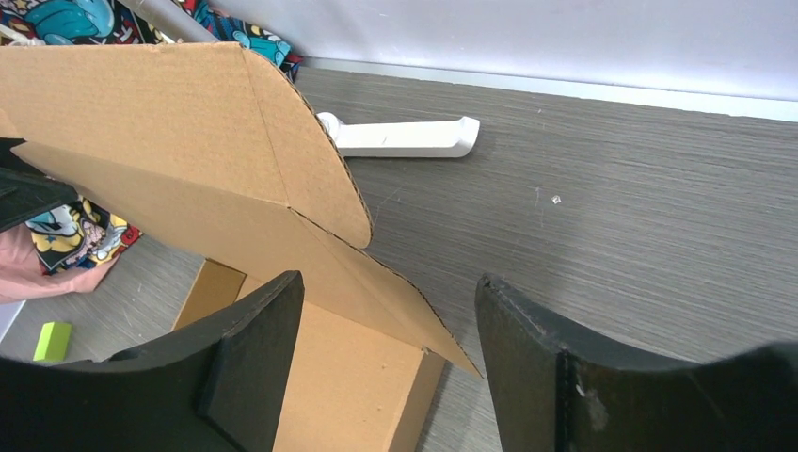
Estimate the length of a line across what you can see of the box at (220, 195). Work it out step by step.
Actual size ≈ 31.8 cm
Edge pixels: (89, 46), (422, 425)
Apparent size = √((422 - 89)² + (425 - 46)²) = 505 px
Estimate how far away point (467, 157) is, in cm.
40.9
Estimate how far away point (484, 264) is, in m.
0.364
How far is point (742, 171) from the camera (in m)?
0.306
